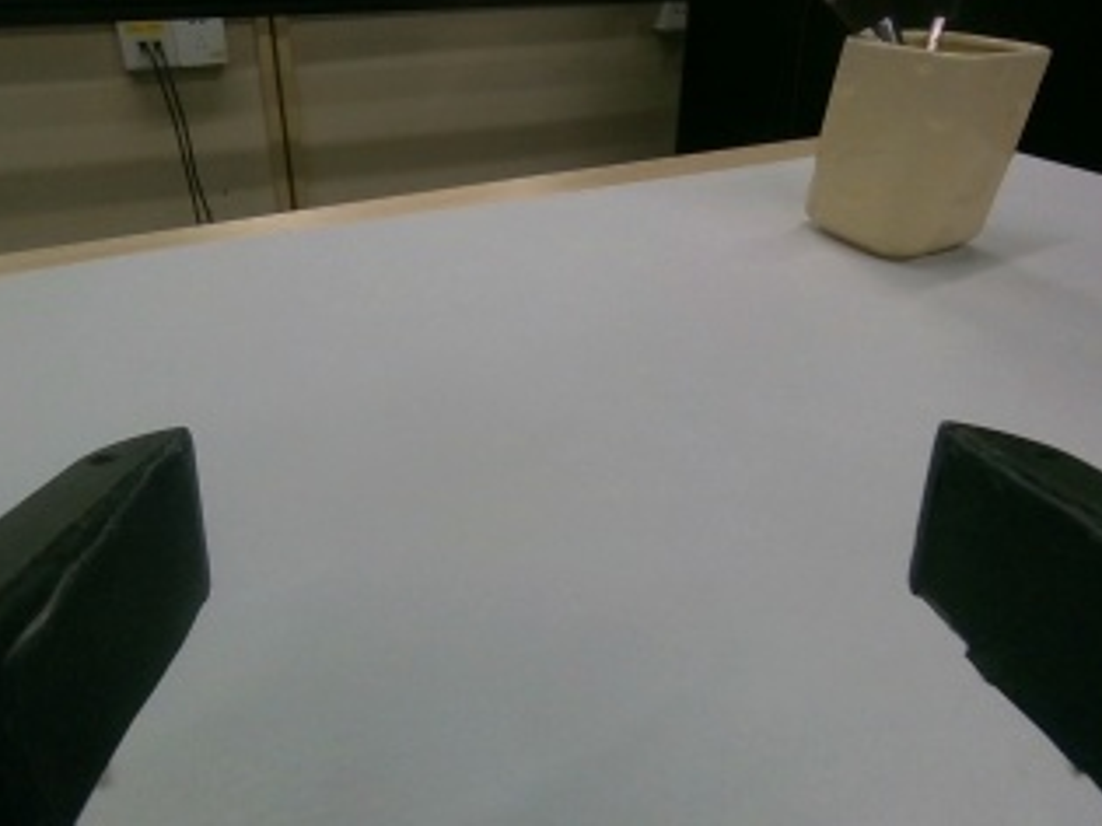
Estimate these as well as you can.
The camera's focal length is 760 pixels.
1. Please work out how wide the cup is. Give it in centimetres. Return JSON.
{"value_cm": 10.0}
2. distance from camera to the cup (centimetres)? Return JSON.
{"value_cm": 39.3}
